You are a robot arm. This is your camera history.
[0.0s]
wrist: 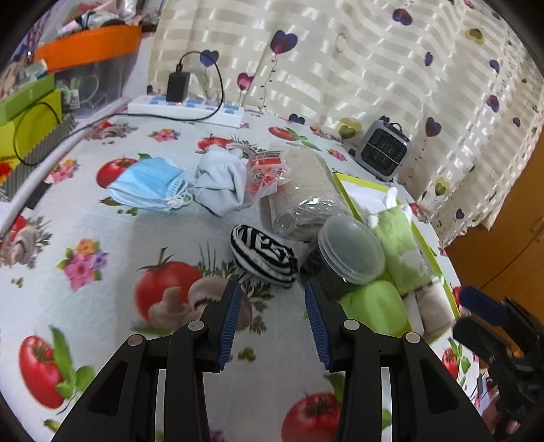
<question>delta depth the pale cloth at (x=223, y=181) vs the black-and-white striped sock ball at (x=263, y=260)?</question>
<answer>0.035 m</answer>
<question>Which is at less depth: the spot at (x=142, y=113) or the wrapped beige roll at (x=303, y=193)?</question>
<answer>The wrapped beige roll at (x=303, y=193)</answer>
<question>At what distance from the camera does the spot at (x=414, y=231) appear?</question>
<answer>0.314 m</answer>
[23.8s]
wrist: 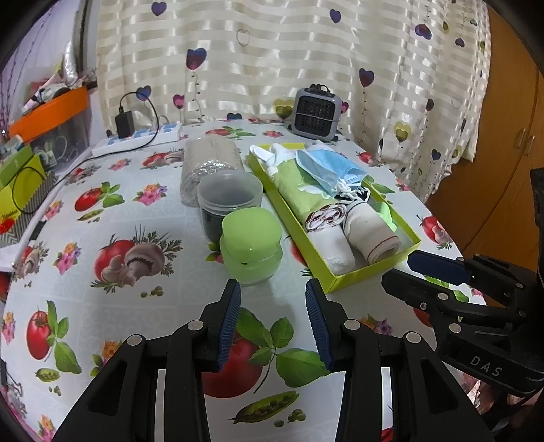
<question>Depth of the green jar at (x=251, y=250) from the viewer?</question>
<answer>0.161 m</answer>
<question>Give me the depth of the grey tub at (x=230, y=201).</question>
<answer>0.199 m</answer>
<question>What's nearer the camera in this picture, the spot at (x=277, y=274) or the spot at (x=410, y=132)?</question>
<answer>The spot at (x=277, y=274)</answer>
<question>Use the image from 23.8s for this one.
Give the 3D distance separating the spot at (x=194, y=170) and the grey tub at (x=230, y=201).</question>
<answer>0.078 m</answer>
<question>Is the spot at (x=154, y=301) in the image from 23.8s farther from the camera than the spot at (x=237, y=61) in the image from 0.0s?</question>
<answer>No</answer>
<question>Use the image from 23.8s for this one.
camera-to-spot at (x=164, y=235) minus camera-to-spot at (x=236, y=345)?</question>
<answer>0.076 m</answer>
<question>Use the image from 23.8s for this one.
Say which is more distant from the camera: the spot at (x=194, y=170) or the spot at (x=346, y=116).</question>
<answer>The spot at (x=346, y=116)</answer>
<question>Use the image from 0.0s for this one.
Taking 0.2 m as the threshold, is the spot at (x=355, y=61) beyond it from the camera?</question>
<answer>Yes</answer>
